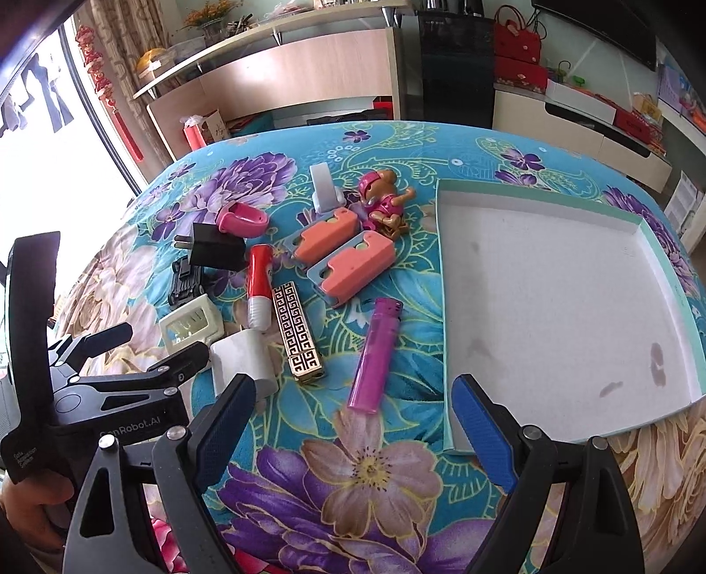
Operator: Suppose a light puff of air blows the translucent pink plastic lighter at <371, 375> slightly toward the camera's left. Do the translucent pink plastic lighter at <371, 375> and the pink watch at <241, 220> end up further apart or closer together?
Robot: closer together
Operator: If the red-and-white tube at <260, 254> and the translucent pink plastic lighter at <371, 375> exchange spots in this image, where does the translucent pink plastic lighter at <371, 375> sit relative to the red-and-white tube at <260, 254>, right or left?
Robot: left
